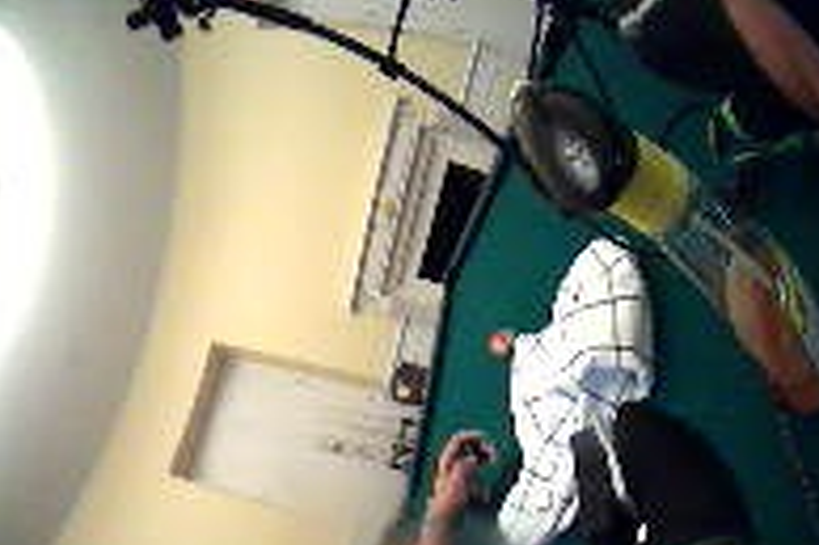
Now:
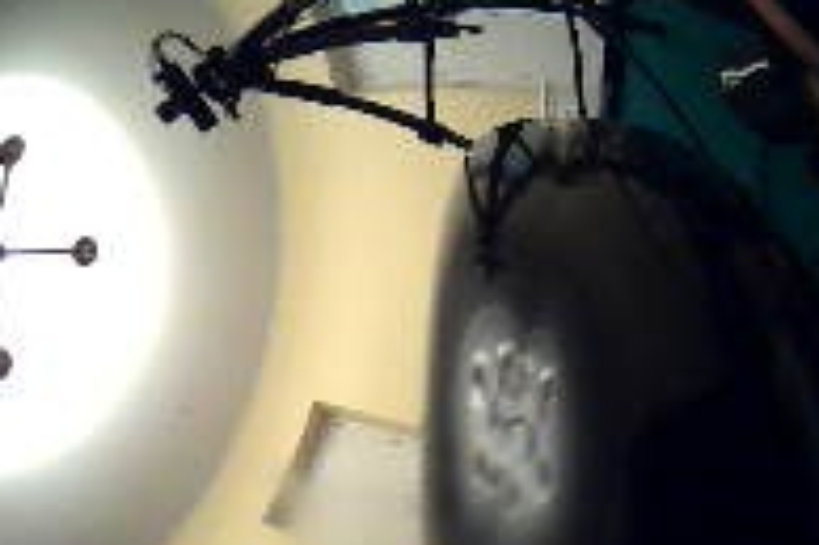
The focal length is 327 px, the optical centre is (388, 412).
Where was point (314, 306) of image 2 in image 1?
[212, 241]
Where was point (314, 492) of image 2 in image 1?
[218, 438]
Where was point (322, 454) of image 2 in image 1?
[223, 397]
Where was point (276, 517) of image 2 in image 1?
[182, 467]
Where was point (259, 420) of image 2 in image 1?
[155, 366]
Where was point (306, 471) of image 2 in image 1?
[208, 415]
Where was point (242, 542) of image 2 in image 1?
[151, 497]
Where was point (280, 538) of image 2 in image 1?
[188, 490]
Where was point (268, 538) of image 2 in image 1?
[176, 490]
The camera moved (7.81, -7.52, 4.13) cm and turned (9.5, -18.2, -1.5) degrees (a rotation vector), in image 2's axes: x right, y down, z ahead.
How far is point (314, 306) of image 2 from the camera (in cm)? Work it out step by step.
Same point in image 1: (212, 241)
Lens distortion: too large to triangulate
Estimated depth ≈ 344.2 cm
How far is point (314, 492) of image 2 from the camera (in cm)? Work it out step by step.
Same point in image 1: (218, 438)
Lens distortion: too large to triangulate
Estimated depth ≈ 332.2 cm
